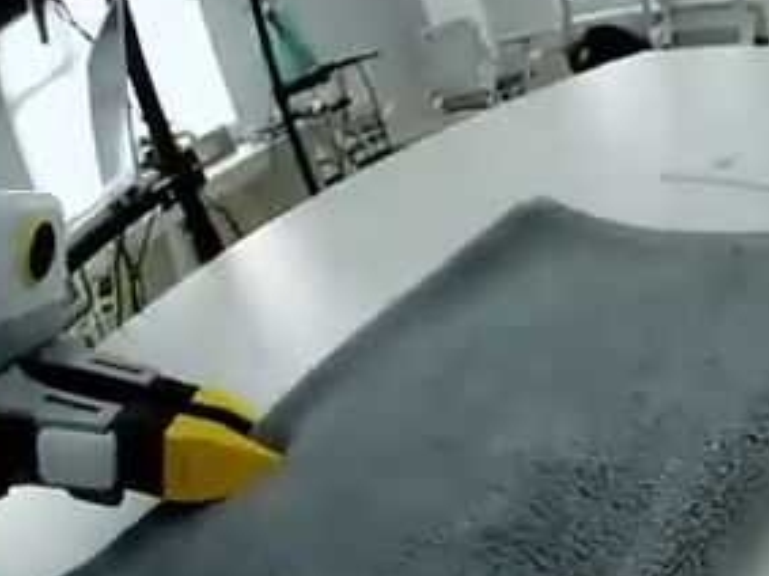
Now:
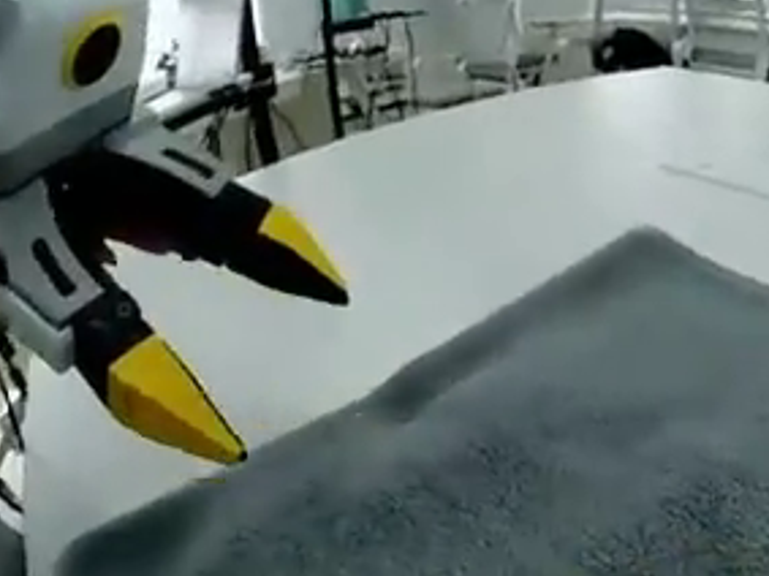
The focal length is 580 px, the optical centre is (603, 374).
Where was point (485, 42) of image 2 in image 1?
[458, 71]
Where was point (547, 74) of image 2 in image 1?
[526, 89]
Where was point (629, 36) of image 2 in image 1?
[602, 33]
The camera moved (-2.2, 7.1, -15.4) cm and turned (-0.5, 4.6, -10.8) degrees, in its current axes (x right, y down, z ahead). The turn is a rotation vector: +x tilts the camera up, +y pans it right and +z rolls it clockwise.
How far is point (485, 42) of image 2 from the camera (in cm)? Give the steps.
Same point in image 1: (458, 71)
Lens distortion: too large to triangulate
Estimated depth ≈ 307.7 cm
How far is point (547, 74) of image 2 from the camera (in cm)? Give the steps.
Same point in image 1: (526, 89)
Lens distortion: too large to triangulate
Estimated depth ≈ 335.2 cm
